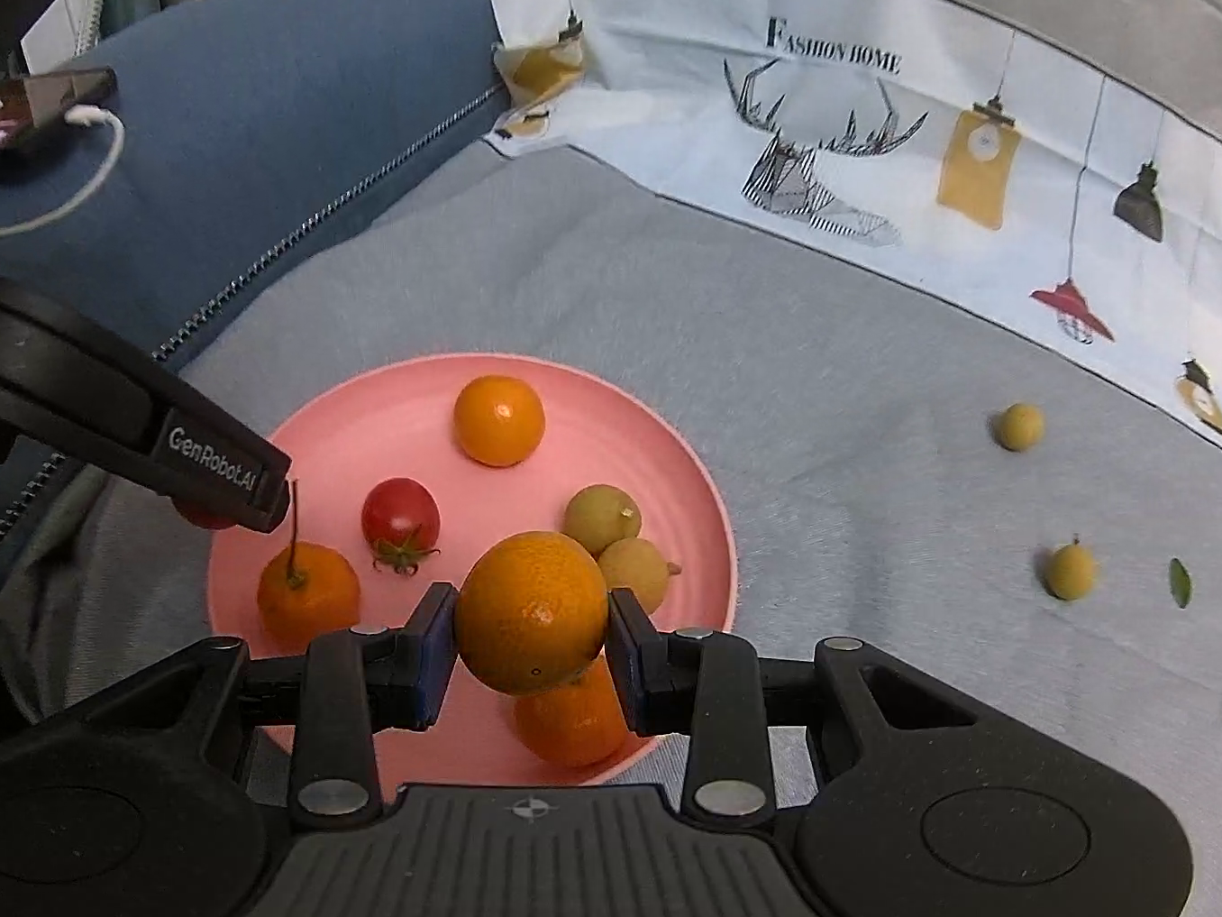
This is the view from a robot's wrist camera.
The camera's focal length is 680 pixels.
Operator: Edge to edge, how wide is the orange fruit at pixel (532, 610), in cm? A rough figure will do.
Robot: Approx. 3 cm.
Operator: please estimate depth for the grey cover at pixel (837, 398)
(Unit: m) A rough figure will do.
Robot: Approx. 0.33 m.
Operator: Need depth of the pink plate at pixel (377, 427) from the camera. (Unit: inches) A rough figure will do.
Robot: Approx. 12 in.
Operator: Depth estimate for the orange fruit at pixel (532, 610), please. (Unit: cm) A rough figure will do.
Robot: Approx. 12 cm.
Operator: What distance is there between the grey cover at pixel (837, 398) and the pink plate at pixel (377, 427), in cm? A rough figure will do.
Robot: Approx. 23 cm.
